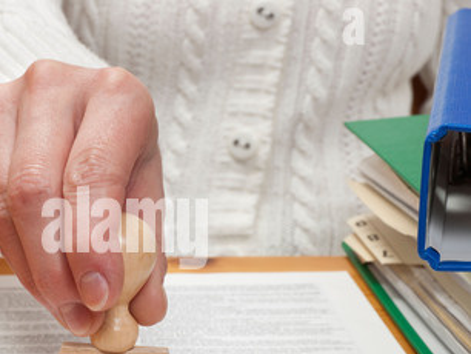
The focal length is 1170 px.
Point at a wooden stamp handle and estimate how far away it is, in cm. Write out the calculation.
Location: (134, 282)
Edges: (113, 353), (142, 220)
Span in the image = √((142 − 113)² + (353 − 220)²) = 136 px
Actual span ≈ 5.3 cm
Depth = focal length × actual span ÷ span in the image = 1170 × 5.3 ÷ 136 = 45.6 cm
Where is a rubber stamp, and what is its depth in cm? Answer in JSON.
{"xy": [119, 339], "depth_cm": 47.2}
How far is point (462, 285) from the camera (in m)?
0.547
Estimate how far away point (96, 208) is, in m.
0.445
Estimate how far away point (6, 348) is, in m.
0.566
